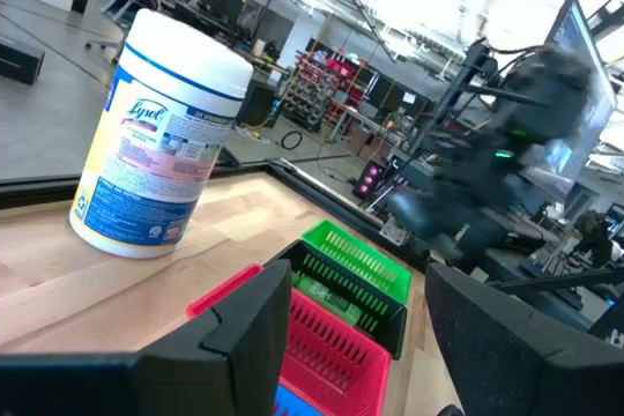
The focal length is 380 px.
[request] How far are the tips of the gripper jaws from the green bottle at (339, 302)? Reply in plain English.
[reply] The gap from the gripper tips to the green bottle at (339, 302) is around 12.5 inches.
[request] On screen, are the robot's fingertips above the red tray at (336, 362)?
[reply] Yes.
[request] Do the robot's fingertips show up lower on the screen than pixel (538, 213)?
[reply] Yes.
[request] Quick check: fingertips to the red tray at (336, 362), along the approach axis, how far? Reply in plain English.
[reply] To be level with the red tray at (336, 362), the gripper must still advance 6.4 inches.
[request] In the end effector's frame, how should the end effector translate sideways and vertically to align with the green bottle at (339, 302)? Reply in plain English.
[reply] The alignment correction needed for the green bottle at (339, 302) in the gripper's own frame is 0.2 inches right and 7.2 inches down.
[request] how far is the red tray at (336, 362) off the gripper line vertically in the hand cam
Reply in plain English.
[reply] The gripper's vertical error to the red tray at (336, 362), expressed in its own frame, is 7.0 inches down.
